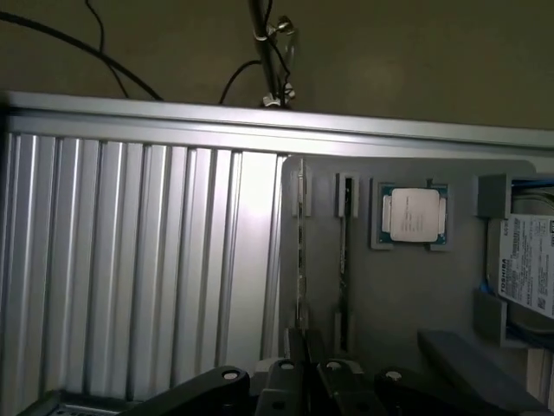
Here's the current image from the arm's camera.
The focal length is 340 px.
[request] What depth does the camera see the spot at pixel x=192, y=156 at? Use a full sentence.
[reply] The camera is separated from the spot at pixel x=192, y=156 by 29.8 cm.
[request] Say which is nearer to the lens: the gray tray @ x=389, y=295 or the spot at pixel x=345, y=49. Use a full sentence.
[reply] Of the two, the gray tray @ x=389, y=295 and the spot at pixel x=345, y=49, the one nearest the camera is the gray tray @ x=389, y=295.
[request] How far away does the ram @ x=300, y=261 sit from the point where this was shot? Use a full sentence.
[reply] The ram @ x=300, y=261 has a depth from the camera of 28.3 cm.
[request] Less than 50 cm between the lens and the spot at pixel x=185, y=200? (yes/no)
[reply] yes
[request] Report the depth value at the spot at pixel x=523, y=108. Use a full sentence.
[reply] From the lens, the spot at pixel x=523, y=108 is about 109.0 cm away.
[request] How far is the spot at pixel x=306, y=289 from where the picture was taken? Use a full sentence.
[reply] The z-distance from the camera to the spot at pixel x=306, y=289 is 28.6 cm.
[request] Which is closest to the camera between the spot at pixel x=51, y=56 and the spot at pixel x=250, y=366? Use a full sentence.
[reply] Between the spot at pixel x=51, y=56 and the spot at pixel x=250, y=366, the lens is nearest to the spot at pixel x=250, y=366.
